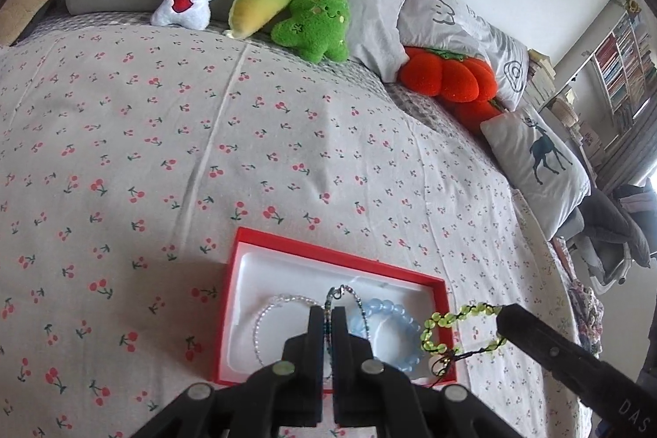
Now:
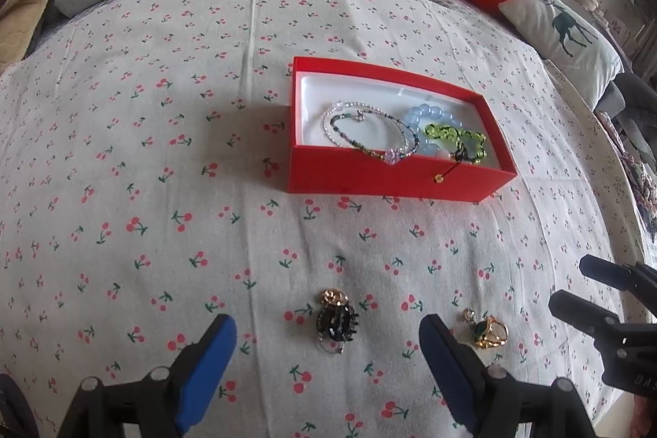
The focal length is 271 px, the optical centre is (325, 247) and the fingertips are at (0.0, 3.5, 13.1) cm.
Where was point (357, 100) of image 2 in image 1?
[301, 293]
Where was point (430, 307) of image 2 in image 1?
out of view
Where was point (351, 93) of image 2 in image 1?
[297, 278]
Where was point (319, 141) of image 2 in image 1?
[246, 354]
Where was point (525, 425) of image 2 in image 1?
out of view
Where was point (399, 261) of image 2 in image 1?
out of view
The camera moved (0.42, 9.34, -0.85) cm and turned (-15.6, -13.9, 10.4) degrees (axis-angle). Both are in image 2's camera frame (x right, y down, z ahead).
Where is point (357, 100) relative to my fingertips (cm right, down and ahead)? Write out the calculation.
Same point in image 1: (301, 293)
Lens distortion: too large to triangulate
Depth ~ 18.6 cm
Right of the camera ~ 2.4 cm
Down from the camera ~ -11.4 cm
Offset = (right, down, depth) - fingertips = (2.4, -11.4, 18.6) - (0.0, 3.5, 13.1) = (2.4, -14.9, 5.5) cm
Between the fingers? no
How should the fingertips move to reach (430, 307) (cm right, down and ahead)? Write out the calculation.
Same point in image 1: out of view, so can't triangulate
Depth ~ 18.3 cm
Right of the camera ~ 7.6 cm
Down from the camera ~ 4.4 cm
Offset = (right, down, depth) - fingertips = (7.6, 4.4, 18.3) - (0.0, 3.5, 13.1) = (7.6, 0.9, 5.2) cm
Between the fingers? no
